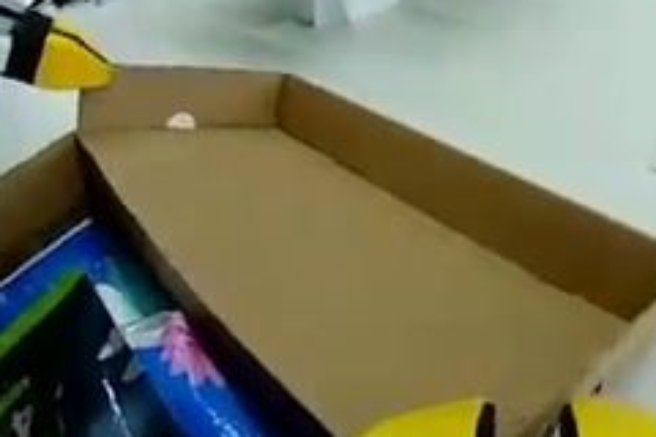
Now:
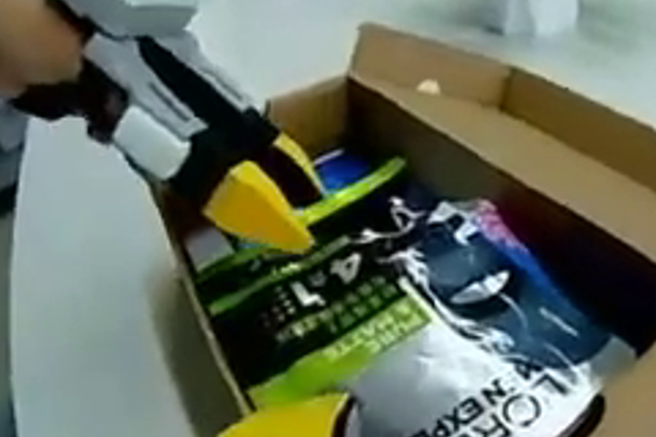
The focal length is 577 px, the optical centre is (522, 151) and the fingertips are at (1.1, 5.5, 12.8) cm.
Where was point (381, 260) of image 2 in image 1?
[50, 416]
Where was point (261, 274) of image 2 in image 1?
out of view
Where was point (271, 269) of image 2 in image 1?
out of view
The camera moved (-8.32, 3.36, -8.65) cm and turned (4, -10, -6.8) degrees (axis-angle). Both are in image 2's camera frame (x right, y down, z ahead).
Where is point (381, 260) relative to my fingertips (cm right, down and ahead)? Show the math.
Match in image 1: (50, 416)
Lens distortion: too large to triangulate
Depth: about 23.5 cm
Right of the camera: about -6.0 cm
Down from the camera: about 4.6 cm
Offset = (right, down, depth) - fingertips = (-6.0, 4.6, 23.5) - (1.1, 5.5, 12.8) = (-7.1, -0.9, 10.7) cm
Between the fingers? no
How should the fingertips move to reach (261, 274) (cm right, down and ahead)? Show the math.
Match in image 1: out of view, so can't triangulate
Depth: about 23.1 cm
Right of the camera: about -11.5 cm
Down from the camera: about 5.4 cm
Offset = (right, down, depth) - fingertips = (-11.5, 5.4, 23.1) - (1.1, 5.5, 12.8) = (-12.6, -0.1, 10.3) cm
Between the fingers? no
